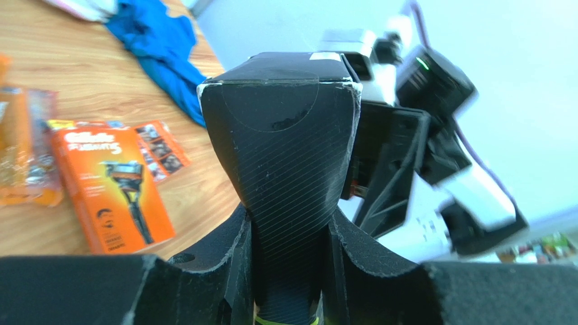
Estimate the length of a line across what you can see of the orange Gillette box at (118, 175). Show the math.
Real span ≈ 10.4 cm
Edges: (69, 194), (146, 165)
Apparent span = √((146 − 69)² + (194 − 165)²) = 82 px
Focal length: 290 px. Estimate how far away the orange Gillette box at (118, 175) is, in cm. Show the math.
Depth = focal length × real span / apparent span = 290 × 10.4 / 82 = 36.8 cm
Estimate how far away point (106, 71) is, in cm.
52.2
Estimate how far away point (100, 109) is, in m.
0.476
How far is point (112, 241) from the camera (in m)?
0.349
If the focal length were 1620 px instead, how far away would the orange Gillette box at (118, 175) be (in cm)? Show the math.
Depth = focal length × real span / apparent span = 1620 × 10.4 / 82 = 205.5 cm
